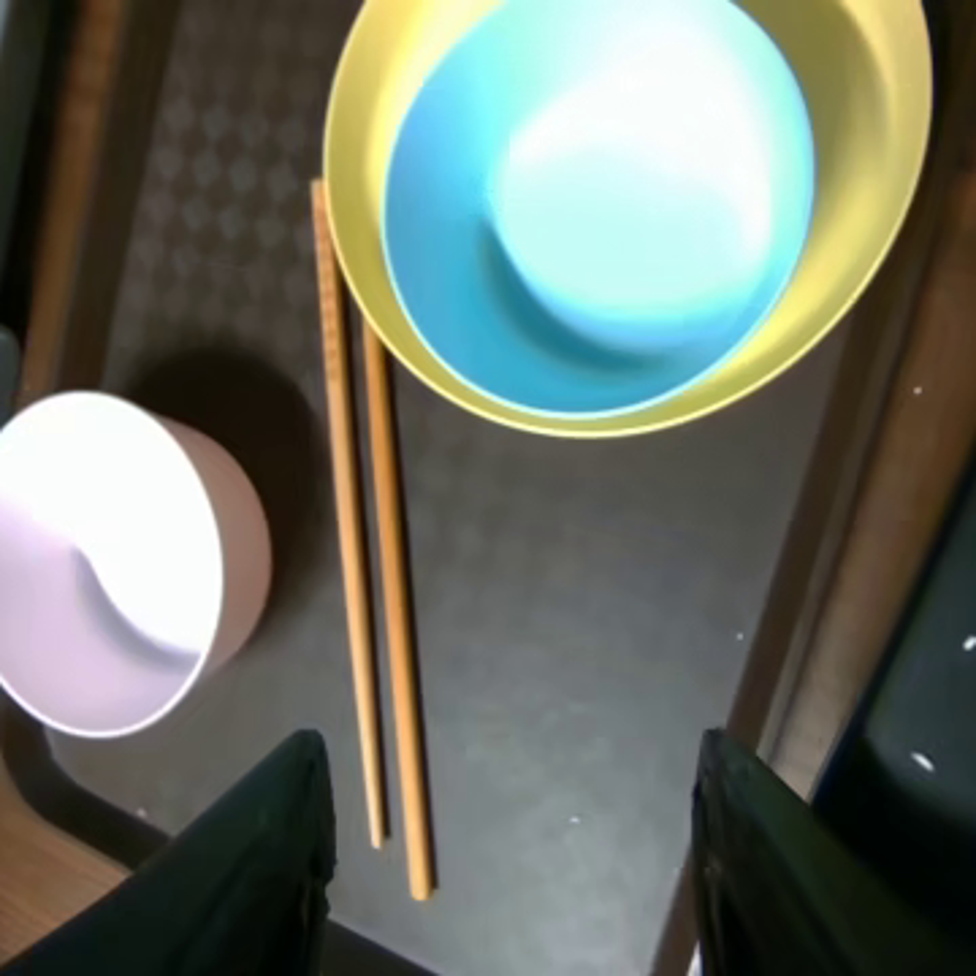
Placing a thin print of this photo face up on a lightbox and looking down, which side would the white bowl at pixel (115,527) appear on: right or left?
left
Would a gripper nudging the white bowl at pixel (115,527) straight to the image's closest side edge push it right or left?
left
